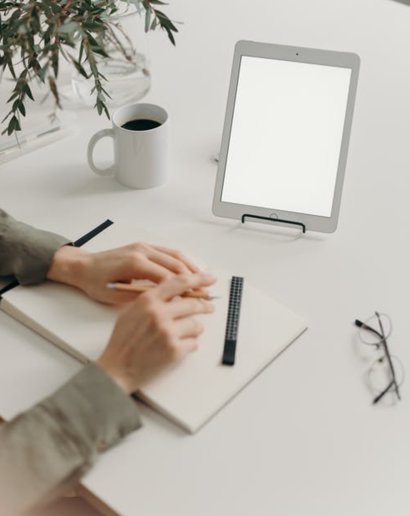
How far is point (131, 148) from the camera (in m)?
1.189
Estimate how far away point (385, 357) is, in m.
0.931
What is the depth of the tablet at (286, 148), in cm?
110.9
